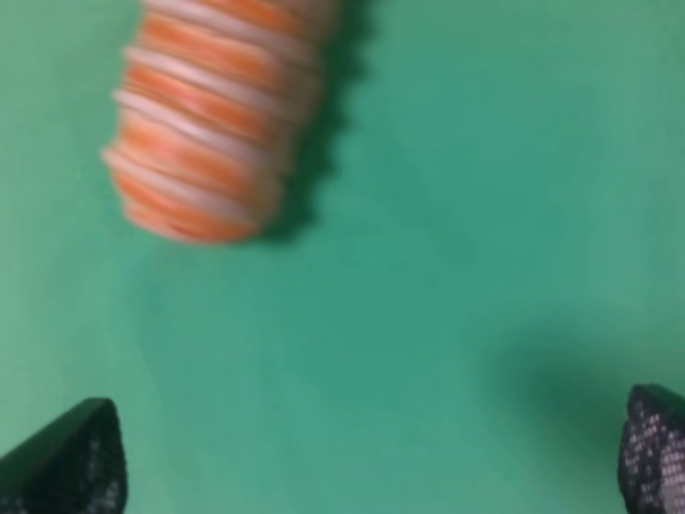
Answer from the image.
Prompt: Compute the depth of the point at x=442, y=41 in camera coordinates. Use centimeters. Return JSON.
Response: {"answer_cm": 24.4}

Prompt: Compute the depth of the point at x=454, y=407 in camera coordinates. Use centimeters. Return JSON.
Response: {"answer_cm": 25.3}

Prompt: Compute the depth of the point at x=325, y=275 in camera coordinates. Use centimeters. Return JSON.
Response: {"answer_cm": 25.9}

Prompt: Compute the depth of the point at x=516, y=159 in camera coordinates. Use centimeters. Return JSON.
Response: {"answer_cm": 24.2}

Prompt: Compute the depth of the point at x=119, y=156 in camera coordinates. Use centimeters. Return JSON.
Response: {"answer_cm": 22.9}

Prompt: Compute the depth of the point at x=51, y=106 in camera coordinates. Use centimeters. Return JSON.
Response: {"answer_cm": 27.3}

